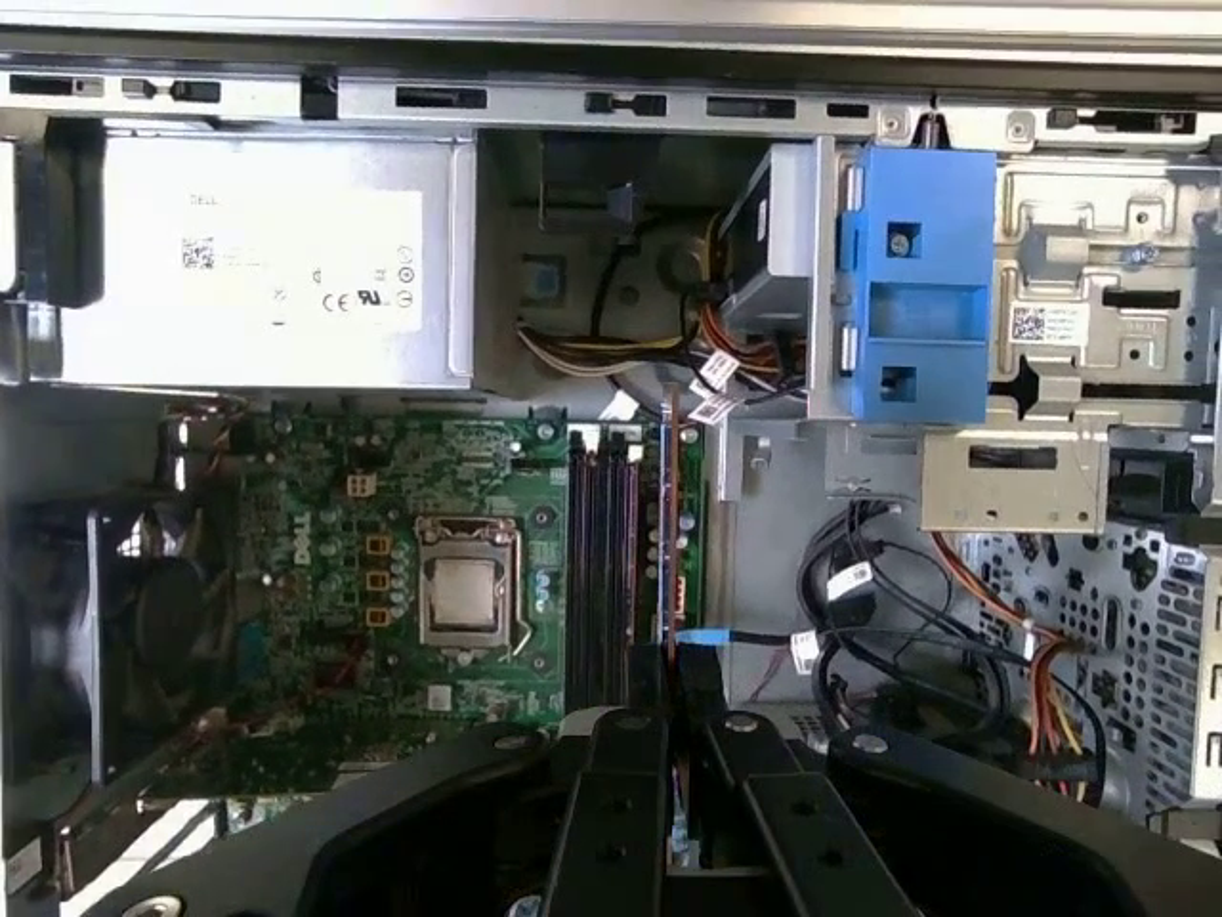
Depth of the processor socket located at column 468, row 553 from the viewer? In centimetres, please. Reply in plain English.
38.0cm from the camera.

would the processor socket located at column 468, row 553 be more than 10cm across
no

